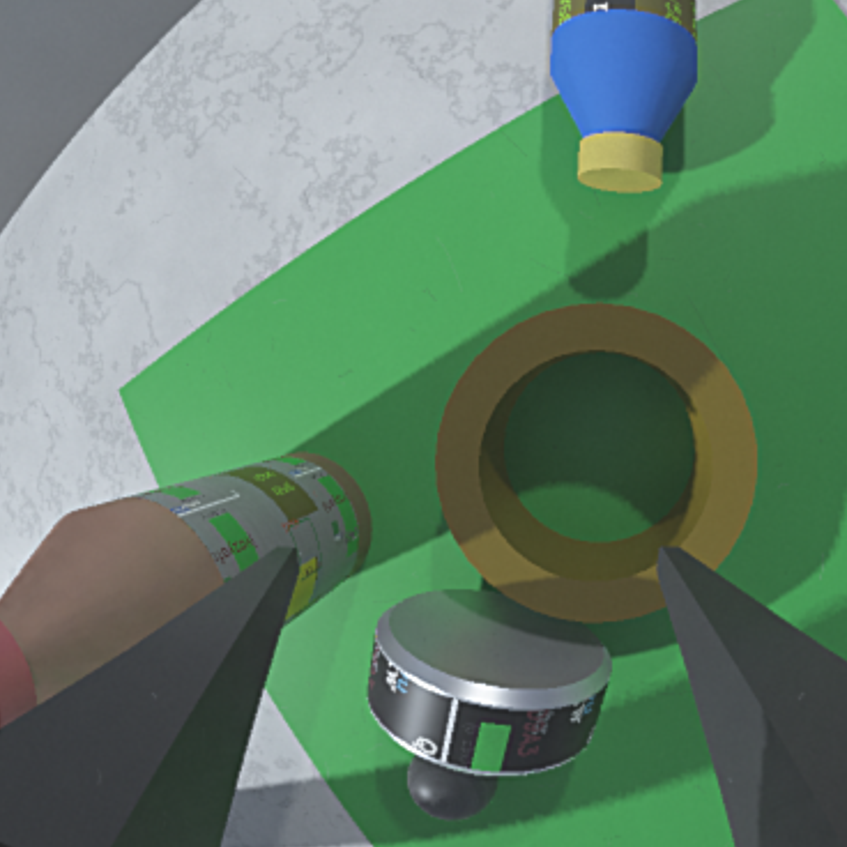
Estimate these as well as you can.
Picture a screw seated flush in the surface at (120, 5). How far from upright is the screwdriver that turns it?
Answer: 90°
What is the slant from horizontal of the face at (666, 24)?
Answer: 33°
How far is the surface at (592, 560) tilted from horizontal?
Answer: 90°
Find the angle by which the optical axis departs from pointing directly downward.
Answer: 18°
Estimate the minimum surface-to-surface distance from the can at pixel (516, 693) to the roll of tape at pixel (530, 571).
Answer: 1.3 centimeters
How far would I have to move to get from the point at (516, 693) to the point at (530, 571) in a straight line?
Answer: 4.3 centimeters
